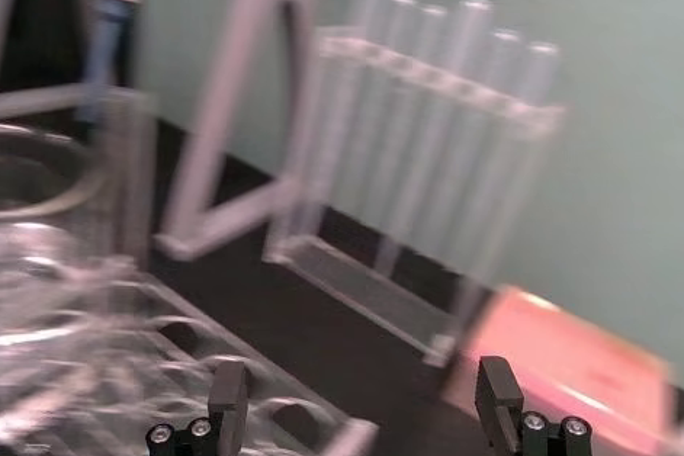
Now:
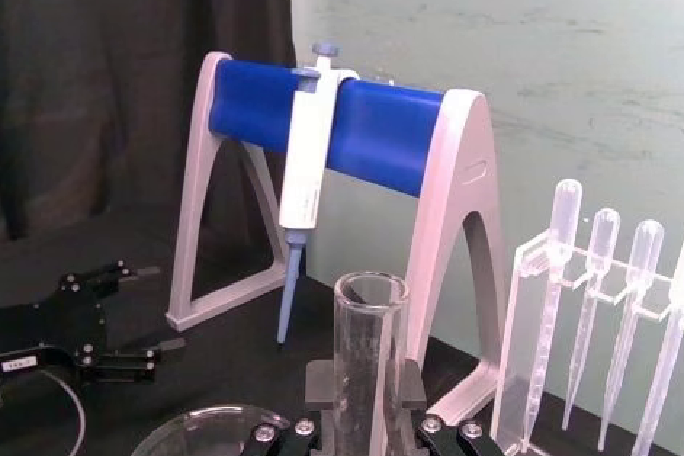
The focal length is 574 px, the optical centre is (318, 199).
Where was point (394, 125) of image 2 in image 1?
out of view
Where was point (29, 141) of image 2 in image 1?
out of view
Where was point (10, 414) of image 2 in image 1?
out of view
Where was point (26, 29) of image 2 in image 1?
out of view
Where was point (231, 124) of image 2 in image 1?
out of view
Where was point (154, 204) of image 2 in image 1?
out of view
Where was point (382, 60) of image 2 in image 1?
out of view
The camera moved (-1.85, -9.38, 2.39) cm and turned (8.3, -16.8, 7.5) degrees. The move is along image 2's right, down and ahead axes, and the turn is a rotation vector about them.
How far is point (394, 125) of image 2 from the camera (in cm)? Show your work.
Match in image 1: out of view, so can't triangulate
Depth: about 39.5 cm
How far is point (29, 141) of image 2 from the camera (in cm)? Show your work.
Match in image 1: out of view, so can't triangulate
Depth: about 78.2 cm
